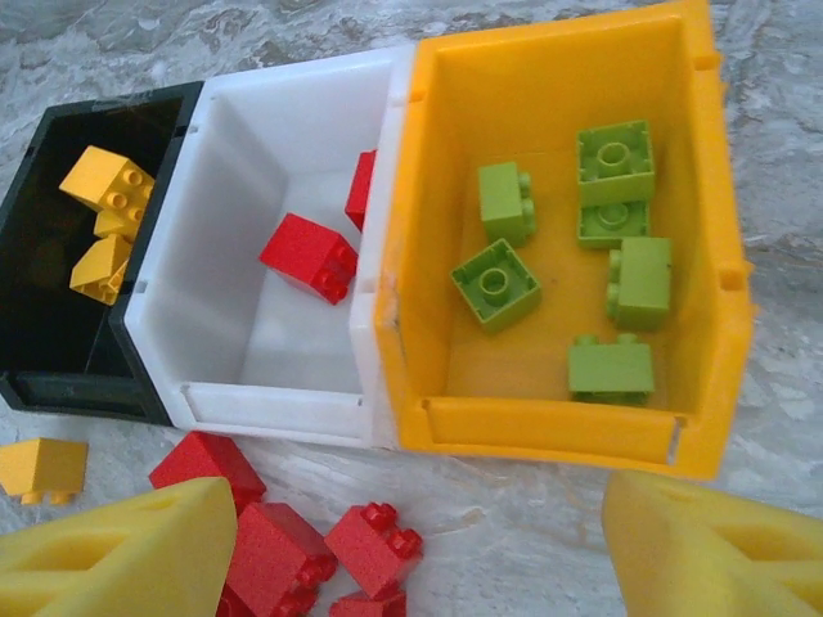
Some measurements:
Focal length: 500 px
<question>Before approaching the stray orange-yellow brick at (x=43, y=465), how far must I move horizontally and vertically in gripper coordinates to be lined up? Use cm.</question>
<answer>Left 20.4cm; down 12.3cm.</answer>
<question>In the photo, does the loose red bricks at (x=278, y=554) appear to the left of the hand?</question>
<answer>yes</answer>
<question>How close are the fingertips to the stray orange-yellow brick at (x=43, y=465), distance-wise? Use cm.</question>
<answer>27.7cm.</answer>
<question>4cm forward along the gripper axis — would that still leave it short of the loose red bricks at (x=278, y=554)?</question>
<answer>yes</answer>
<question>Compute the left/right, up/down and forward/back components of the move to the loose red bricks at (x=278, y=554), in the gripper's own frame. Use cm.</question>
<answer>Left 5.8cm; down 11.4cm; forward 7.9cm.</answer>
